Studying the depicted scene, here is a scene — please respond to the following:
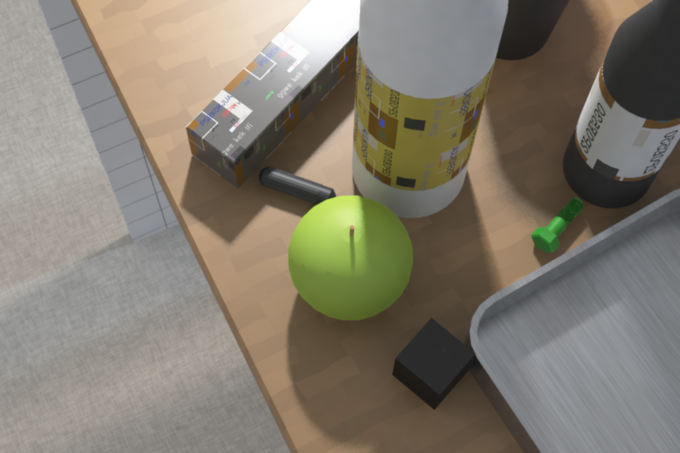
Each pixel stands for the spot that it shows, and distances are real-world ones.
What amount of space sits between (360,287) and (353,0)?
0.713ft

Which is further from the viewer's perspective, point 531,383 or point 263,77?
point 263,77

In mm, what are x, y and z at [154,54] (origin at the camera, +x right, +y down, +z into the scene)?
(-129, -121, 765)

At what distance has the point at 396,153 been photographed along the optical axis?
64.0 centimetres

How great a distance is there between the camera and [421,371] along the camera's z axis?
0.637 metres

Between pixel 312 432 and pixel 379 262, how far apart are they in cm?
11.2

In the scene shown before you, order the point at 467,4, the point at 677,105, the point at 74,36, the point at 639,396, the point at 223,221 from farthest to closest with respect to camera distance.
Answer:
the point at 74,36 > the point at 223,221 > the point at 639,396 > the point at 677,105 > the point at 467,4

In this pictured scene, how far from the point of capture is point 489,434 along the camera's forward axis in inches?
25.84

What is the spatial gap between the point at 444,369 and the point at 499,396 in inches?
1.44

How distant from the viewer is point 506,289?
2.172 ft

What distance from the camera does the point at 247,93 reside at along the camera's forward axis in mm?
708

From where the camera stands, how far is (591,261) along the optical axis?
0.700m

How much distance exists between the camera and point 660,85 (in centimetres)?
58.9

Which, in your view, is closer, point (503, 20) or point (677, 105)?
point (503, 20)

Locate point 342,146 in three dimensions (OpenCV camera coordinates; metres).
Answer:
(0.002, -0.054, 0.736)

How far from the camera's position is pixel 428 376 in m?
0.636

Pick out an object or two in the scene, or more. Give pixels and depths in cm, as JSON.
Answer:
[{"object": "screwdriver", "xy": [295, 185], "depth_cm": 70.8}]

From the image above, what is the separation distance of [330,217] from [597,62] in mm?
250
